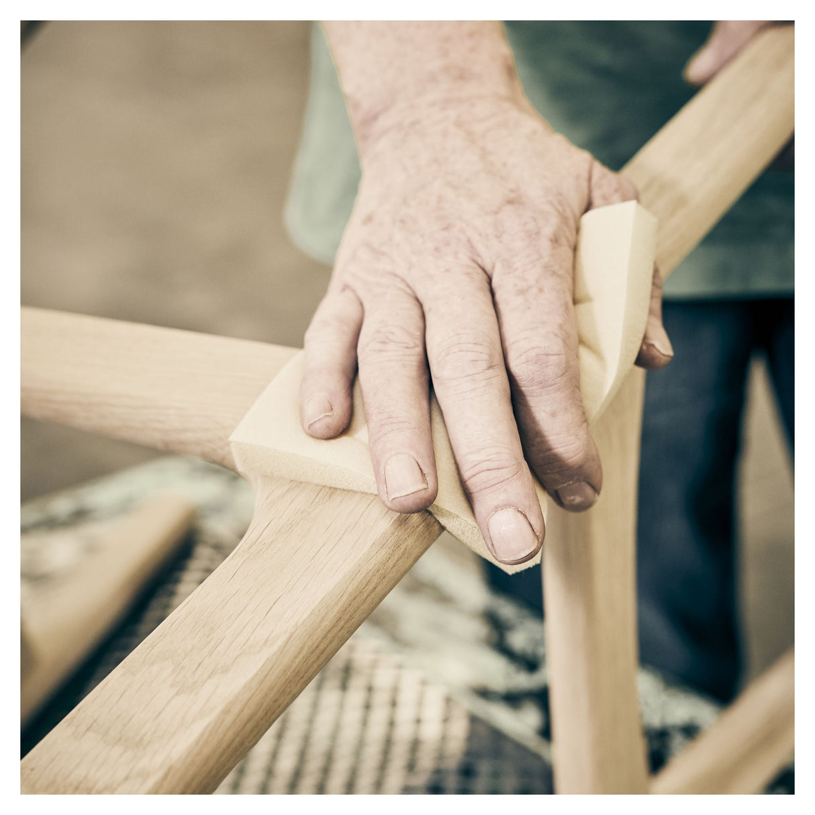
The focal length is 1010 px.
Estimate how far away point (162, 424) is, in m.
0.322
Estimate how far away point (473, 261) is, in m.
0.312
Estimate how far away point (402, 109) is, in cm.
35.2
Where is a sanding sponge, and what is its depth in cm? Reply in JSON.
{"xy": [601, 377], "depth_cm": 30.5}
